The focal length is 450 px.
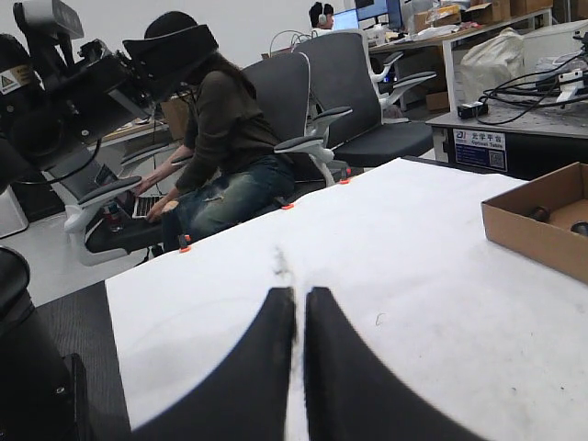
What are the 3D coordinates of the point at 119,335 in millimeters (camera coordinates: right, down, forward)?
(-228, 170, 573)

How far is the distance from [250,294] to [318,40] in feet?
6.807

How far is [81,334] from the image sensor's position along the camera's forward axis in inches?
23.72

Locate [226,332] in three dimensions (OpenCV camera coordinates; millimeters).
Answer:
(-84, 150, 518)

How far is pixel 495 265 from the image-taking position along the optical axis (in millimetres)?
504

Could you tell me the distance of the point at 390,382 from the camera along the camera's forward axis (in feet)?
0.251

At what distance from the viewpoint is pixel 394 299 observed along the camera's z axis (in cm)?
49.2

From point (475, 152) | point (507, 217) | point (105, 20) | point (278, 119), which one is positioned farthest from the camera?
point (105, 20)

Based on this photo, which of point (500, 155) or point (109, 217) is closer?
point (500, 155)

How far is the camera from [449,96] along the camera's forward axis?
3.651 m

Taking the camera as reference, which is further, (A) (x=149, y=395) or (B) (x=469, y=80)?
(B) (x=469, y=80)

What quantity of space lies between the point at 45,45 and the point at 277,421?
40.7 centimetres

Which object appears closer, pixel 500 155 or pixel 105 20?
pixel 500 155

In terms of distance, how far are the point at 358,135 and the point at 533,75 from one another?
1.475 meters

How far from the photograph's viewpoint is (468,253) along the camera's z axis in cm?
54.1

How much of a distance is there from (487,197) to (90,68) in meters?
0.549

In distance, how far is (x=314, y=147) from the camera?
194.5 centimetres

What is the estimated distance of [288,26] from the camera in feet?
13.508

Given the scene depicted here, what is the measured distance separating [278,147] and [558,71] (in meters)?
1.119

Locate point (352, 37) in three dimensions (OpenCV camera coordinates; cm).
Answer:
(29.5, -92.2, 253.8)

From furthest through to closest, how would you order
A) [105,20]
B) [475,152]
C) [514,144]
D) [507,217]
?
[105,20]
[475,152]
[514,144]
[507,217]

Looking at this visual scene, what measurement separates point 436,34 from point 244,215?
2.632 metres

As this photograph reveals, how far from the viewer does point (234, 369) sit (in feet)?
0.257
